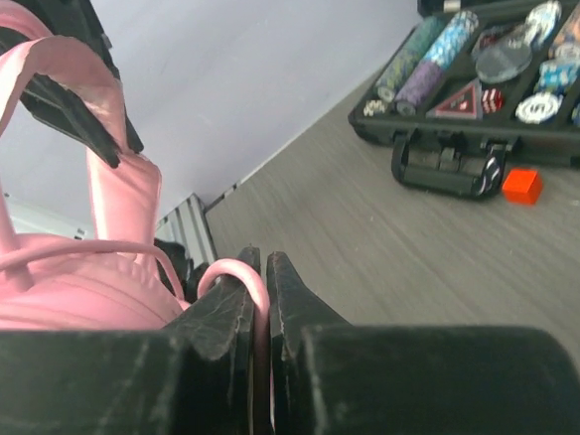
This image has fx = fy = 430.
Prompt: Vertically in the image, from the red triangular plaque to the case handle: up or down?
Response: Down.

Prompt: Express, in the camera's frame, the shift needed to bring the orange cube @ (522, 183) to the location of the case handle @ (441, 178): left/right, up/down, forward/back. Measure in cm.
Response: Left 5.5 cm, up 0.9 cm and forward 6.5 cm.

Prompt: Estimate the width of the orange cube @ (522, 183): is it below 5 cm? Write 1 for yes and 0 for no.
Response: 1

